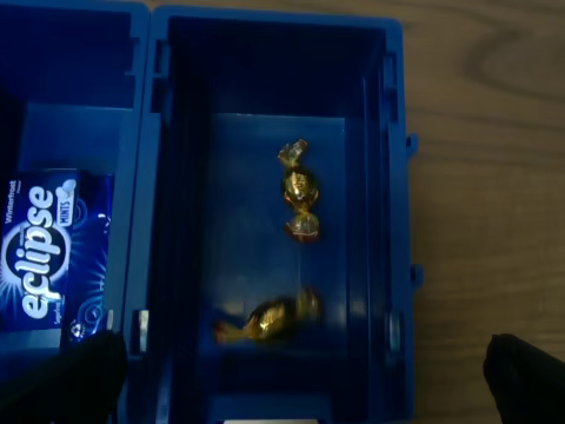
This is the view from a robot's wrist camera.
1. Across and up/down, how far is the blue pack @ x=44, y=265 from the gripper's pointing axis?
left: 128 millimeters, then down: 33 millimeters
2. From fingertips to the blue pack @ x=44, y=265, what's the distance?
about 151 millimeters
